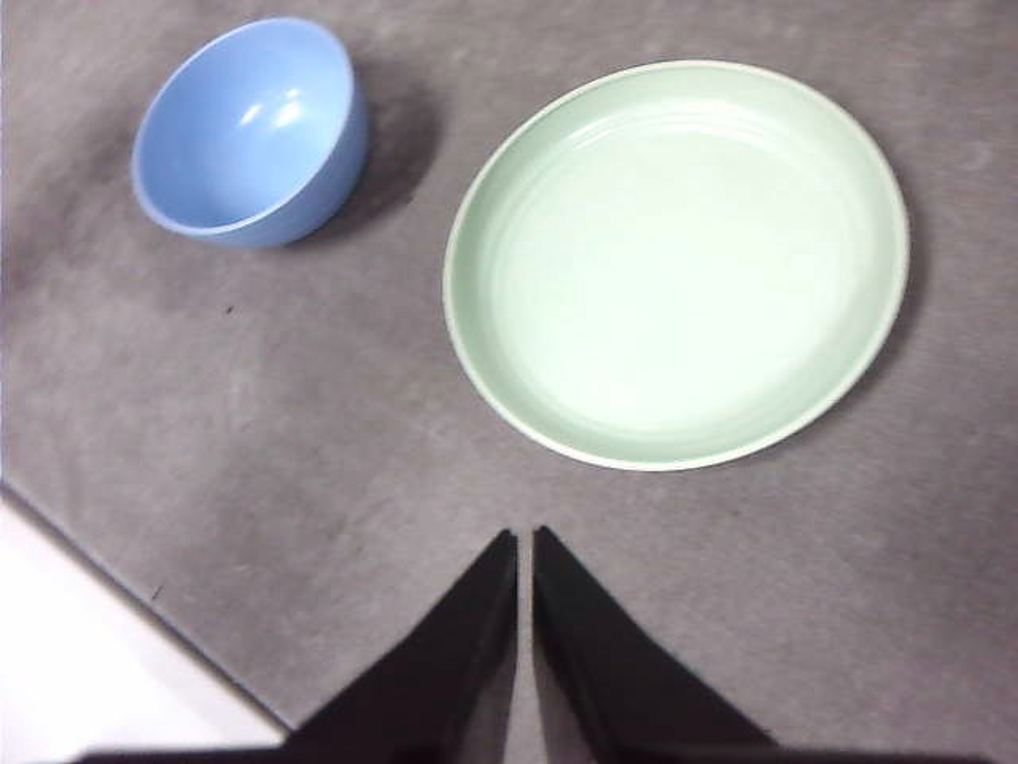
Operator: Which of these is closer to the viewer: the plate or the bowl?
Robot: The plate.
Operator: Am I right that the plate is wider than 10 centimetres?
Robot: Yes.
